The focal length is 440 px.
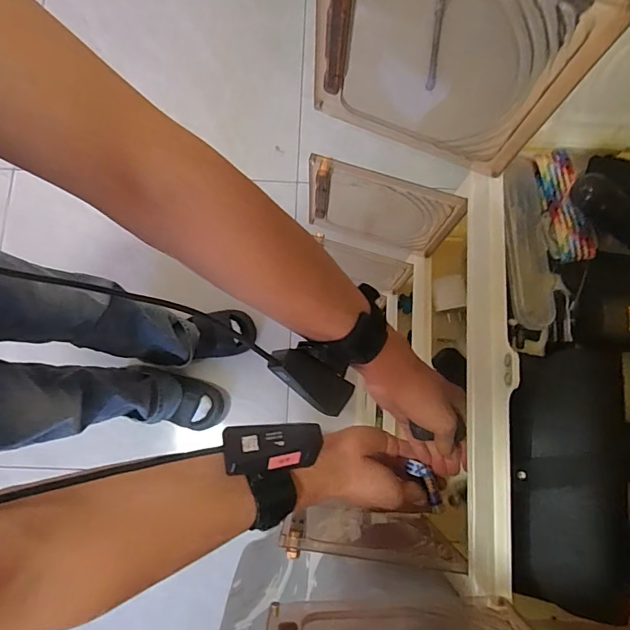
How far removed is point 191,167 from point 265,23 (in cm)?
147.9

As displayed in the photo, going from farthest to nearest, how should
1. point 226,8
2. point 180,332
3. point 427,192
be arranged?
point 226,8
point 180,332
point 427,192

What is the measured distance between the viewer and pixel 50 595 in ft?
0.793

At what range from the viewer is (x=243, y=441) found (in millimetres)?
308

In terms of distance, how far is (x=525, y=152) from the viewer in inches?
13.60

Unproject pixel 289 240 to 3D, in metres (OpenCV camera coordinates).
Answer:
(-0.017, -0.048, 0.281)

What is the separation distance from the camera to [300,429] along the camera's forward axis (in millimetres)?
327

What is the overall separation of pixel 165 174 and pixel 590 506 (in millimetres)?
326

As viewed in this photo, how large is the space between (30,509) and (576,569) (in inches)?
13.01

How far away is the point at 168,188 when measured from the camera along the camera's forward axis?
234mm

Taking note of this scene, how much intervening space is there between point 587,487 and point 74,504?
12.60 inches

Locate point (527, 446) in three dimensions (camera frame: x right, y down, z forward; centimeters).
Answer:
(14.9, 9.2, 30.5)

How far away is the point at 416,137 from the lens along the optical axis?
33.4cm

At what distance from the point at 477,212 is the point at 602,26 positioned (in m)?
0.160

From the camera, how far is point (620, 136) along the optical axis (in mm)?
325

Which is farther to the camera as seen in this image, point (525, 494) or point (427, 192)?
point (427, 192)

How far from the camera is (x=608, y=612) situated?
265 mm

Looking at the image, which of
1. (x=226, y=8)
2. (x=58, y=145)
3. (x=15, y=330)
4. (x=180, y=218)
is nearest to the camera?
(x=58, y=145)

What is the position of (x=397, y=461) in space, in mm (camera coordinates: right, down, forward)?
(87, 154, 458)

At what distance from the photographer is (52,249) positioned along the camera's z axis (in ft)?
3.634

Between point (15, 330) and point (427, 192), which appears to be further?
point (15, 330)

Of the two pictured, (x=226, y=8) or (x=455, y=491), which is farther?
(x=226, y=8)

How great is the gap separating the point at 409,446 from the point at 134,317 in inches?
23.64
